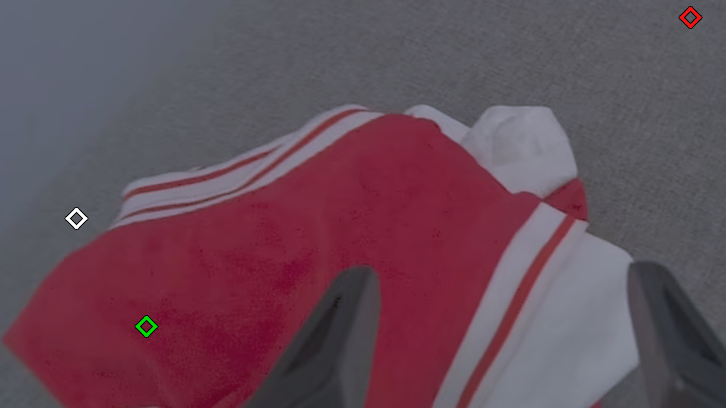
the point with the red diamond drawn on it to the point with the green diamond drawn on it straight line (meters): 0.266
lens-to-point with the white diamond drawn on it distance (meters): 0.317
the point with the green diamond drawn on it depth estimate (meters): 0.187
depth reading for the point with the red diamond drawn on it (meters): 0.281
